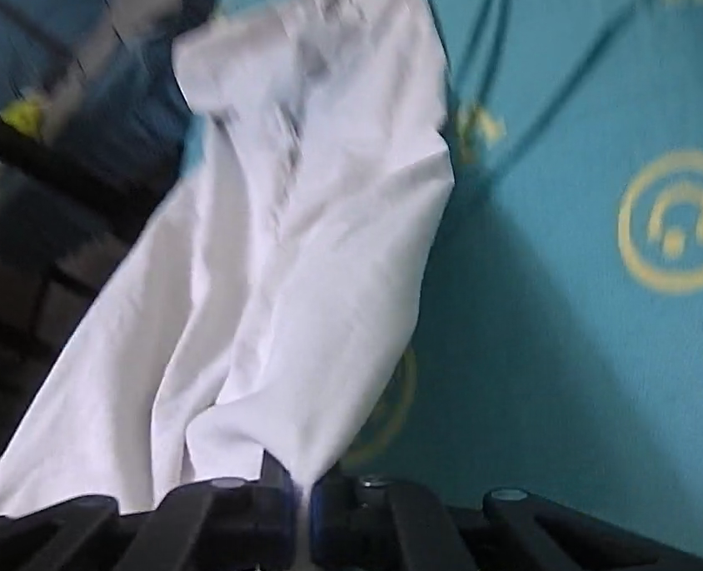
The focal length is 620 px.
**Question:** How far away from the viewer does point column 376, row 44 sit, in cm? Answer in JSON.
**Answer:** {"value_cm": 50.4}

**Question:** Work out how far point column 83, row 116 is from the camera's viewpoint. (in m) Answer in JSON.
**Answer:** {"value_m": 1.158}

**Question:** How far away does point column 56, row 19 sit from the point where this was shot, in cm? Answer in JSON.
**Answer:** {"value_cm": 134.1}

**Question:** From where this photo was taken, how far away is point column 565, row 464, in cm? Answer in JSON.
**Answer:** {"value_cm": 26.8}

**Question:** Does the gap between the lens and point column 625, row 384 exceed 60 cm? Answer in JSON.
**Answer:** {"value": false}

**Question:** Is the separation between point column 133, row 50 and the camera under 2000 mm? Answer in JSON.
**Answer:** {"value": true}

